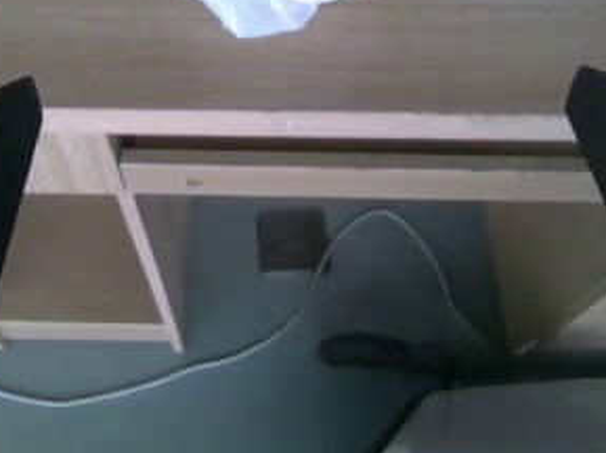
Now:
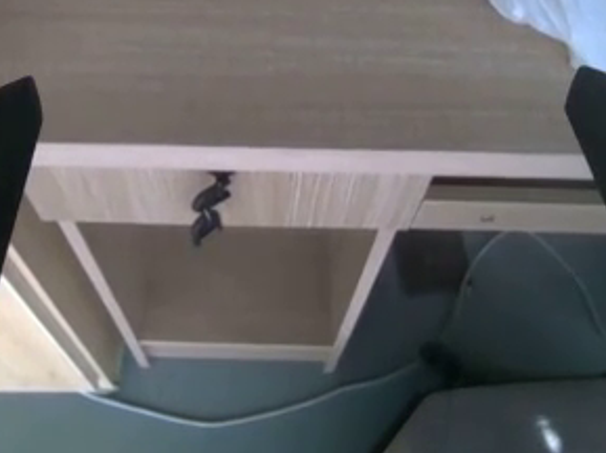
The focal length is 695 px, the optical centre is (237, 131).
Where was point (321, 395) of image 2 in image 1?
[171, 374]
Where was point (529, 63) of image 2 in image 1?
[185, 25]
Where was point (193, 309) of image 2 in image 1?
[38, 288]
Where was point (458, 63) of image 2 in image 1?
[115, 26]
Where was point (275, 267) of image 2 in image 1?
[123, 247]
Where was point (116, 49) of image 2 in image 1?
out of view
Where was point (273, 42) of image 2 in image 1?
out of view
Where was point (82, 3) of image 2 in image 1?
out of view
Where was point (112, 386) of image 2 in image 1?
out of view
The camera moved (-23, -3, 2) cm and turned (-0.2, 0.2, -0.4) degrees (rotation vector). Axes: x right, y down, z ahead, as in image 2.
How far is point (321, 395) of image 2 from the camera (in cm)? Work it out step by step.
In image 1: (171, 374)
Lens distortion: small
With the camera's turn undone = (171, 374) rotated by (0.2, -0.2, 0.4) degrees = (167, 371)
Disparity in x = 167 − 321 = -154 px
Pixels from centre = 167 − 237 = -70 px
Depth = (focal length × move right − pixels from centre × move ahead) / disparity = (695 × (-23) − (-70) × 2) / (-154) = (-15985 − (-140)) / (-154) = -15845 / (-154) = 102.9 cm
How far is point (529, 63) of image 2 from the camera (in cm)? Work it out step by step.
In image 1: (185, 25)
Lens distortion: small
With the camera's turn undone = (185, 25) rotated by (0.2, -0.2, 0.4) degrees = (183, 22)
Disparity in x = 183 − 529 = -346 px
Pixels from centre = 183 − 237 = -54 px
Depth = (focal length × move right − pixels from centre × move ahead) / disparity = (695 × (-23) − (-54) × 2) / (-346) = (-15985 − (-108)) / (-346) = -15877 / (-346) = 45.9 cm
